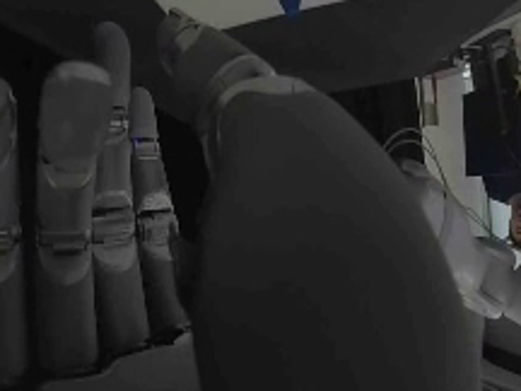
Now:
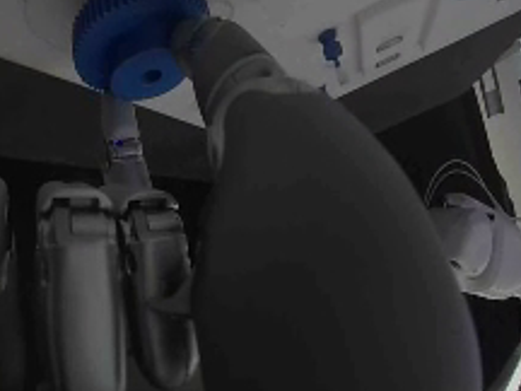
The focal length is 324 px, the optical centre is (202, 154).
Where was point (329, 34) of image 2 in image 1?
out of view
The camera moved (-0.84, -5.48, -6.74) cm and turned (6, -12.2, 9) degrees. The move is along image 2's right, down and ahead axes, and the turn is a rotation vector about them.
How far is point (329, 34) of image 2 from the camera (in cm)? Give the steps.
In image 1: out of view, so can't triangulate
Depth by eye ≈ 20.9 cm
